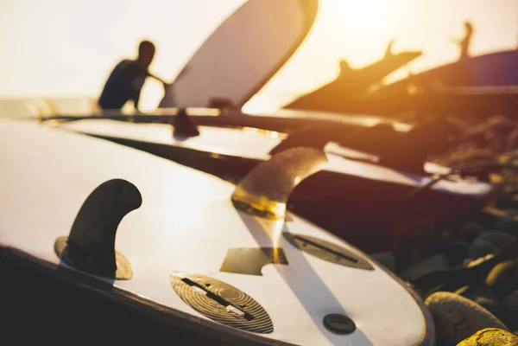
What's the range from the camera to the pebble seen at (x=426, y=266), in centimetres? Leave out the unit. 130.3
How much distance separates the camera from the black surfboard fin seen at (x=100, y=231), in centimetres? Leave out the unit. 91.4
